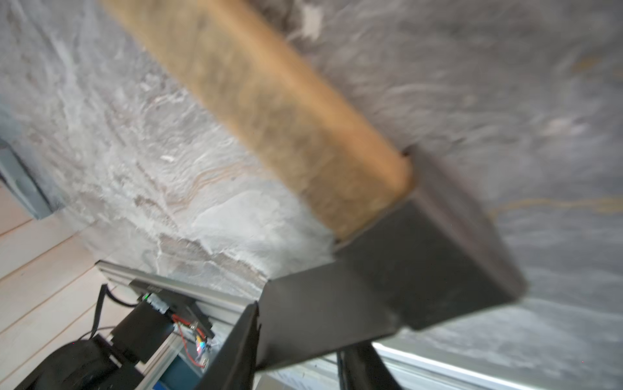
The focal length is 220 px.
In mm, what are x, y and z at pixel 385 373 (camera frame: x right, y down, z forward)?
(26, 49, 64)

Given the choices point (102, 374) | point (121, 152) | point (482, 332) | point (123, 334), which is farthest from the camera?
point (123, 334)

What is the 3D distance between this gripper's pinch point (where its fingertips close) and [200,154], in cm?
9.0

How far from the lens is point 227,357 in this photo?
6.7 cm

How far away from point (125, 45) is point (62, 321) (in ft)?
2.086

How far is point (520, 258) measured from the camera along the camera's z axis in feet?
0.223

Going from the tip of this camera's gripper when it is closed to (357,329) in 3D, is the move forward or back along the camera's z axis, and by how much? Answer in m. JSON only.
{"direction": "back", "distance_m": 0.031}

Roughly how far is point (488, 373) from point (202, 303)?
256 millimetres

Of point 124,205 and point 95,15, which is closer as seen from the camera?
point 95,15

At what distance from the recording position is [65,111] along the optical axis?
0.167m

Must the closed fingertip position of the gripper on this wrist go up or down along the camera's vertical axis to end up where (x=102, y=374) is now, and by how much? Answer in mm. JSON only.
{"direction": "down", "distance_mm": 131}

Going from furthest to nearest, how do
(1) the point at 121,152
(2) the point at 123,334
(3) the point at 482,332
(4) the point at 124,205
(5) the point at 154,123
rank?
(2) the point at 123,334 → (4) the point at 124,205 → (1) the point at 121,152 → (5) the point at 154,123 → (3) the point at 482,332

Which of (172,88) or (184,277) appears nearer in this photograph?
(172,88)

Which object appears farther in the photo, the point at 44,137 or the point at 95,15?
the point at 44,137

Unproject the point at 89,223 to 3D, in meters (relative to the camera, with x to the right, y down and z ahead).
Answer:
(-0.311, 0.044, 0.323)

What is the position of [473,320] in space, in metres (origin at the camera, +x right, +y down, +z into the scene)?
(0.071, 0.048, 0.088)

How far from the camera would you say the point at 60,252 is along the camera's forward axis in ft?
1.519

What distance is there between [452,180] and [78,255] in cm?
68.6

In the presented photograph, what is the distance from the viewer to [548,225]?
6.0cm

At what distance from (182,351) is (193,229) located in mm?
563

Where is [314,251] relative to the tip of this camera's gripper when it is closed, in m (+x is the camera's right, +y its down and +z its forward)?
(0.007, -0.022, 0.018)

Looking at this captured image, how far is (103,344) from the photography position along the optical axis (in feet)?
0.845

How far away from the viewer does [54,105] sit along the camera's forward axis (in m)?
0.170

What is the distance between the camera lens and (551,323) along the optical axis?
7.4cm

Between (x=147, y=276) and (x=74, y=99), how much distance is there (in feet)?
0.850

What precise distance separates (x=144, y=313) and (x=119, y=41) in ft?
1.002

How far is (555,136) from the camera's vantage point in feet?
0.167
